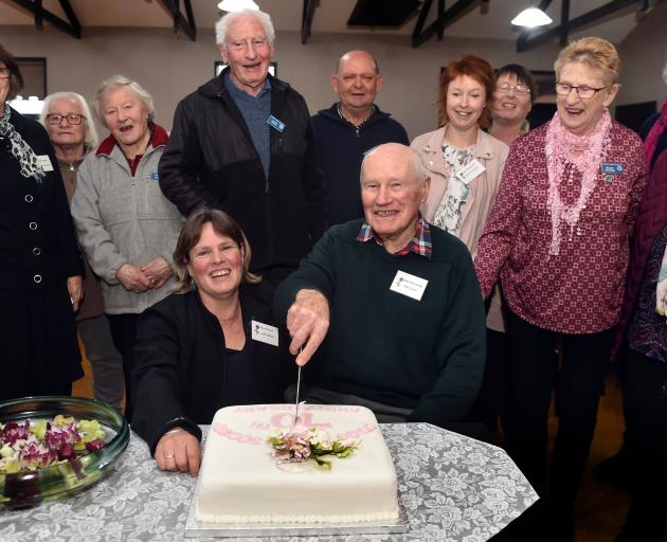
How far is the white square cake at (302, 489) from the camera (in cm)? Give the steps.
Opposite edges: (198, 475), (397, 475)
Physical size: about 32.1 cm
Size in pixels = 397 - 198 = 199 px
Focal length: about 630 px
Depth = focal length * physical size / size in pixels = 630 * 32.1 / 199 = 101.6 cm
